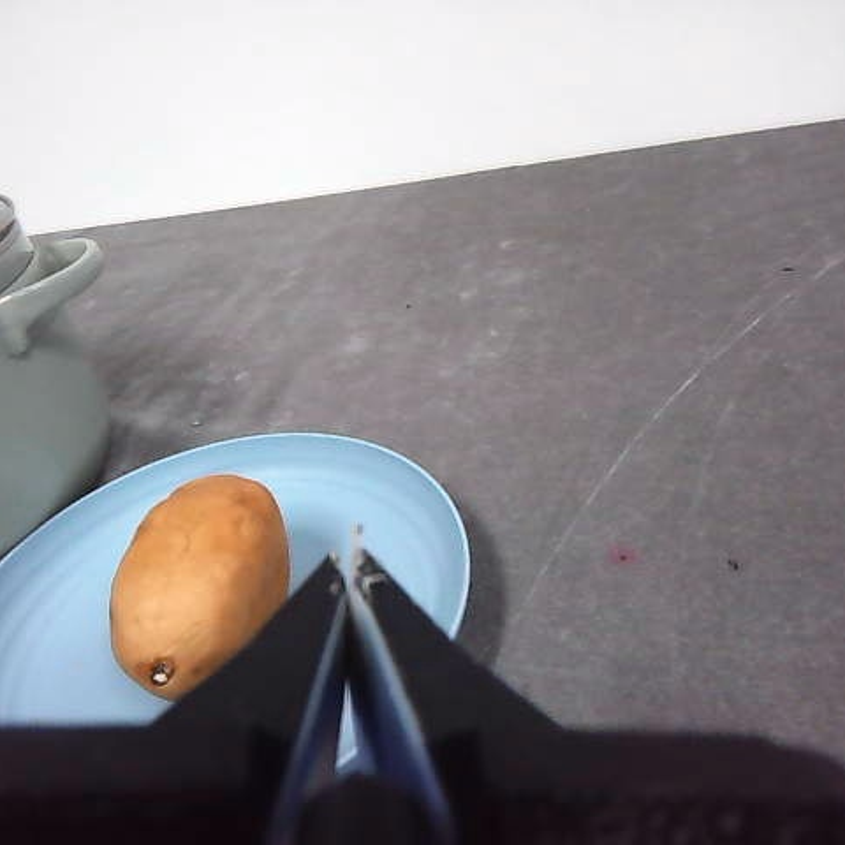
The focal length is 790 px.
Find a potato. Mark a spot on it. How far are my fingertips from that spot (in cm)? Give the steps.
Where the fingertips would meet: pixel (349, 573), depth ≈ 13.4 cm
Potato: pixel (201, 580), depth ≈ 25.3 cm
Ahead = object depth - fingertip depth = 25.3 - 13.4 = 11.9 cm
Right of the fingertips ≈ -4.7 cm
Down from the fingertips ≈ 2.5 cm
Distance = √(ahead² + right² + down²) = √(11.9² + (-4.7)² + 2.5²) = 13.0 cm
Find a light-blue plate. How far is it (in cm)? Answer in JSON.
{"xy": [25, 659], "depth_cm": 30.7}
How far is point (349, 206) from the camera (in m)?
0.751
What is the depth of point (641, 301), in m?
0.461
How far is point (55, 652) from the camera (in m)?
0.309
